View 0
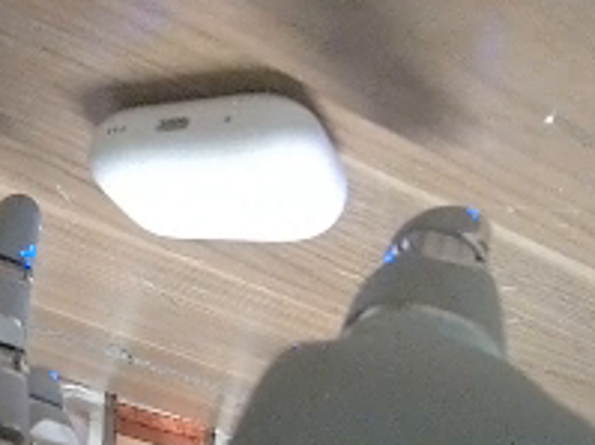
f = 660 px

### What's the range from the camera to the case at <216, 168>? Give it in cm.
The depth is 15.6 cm.

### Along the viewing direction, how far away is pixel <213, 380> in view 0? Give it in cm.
It's about 52.5 cm away.

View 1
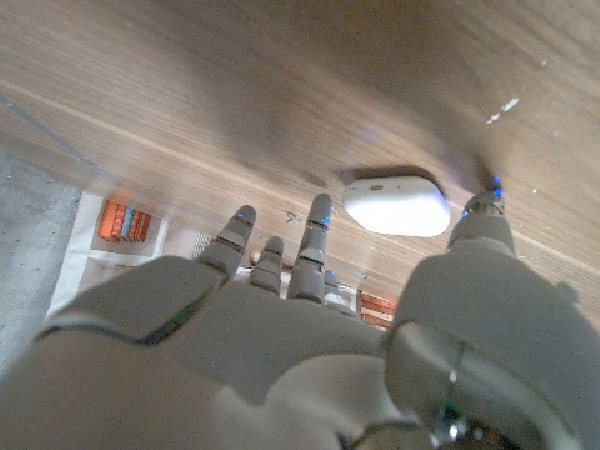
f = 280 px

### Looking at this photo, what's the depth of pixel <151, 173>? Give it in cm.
Its depth is about 33.7 cm.

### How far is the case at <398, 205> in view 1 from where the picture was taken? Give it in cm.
It's roughly 14.3 cm from the lens.

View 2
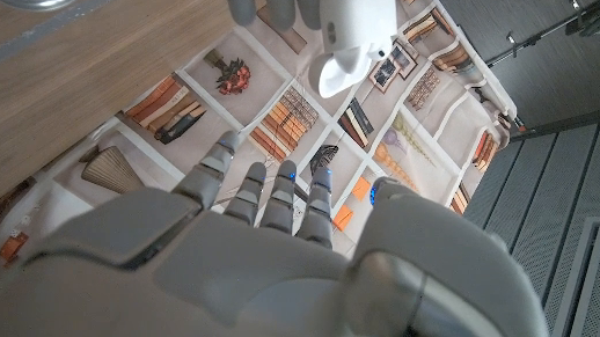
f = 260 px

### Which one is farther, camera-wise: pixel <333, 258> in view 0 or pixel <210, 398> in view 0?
My answer is pixel <210, 398> in view 0.

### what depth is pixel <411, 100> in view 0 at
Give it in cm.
Approximately 15.9 cm.

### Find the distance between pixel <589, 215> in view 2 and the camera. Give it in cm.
That's 121.9 cm.

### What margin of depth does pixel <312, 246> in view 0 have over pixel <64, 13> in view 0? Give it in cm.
10.1 cm.

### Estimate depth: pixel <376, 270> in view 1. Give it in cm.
The camera is 42.7 cm from pixel <376, 270> in view 1.

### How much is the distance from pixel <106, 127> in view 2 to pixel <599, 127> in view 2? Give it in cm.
About 232.9 cm.

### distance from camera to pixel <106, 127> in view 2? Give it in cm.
The depth is 51.9 cm.

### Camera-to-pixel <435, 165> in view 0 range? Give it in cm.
About 18.2 cm from the camera.

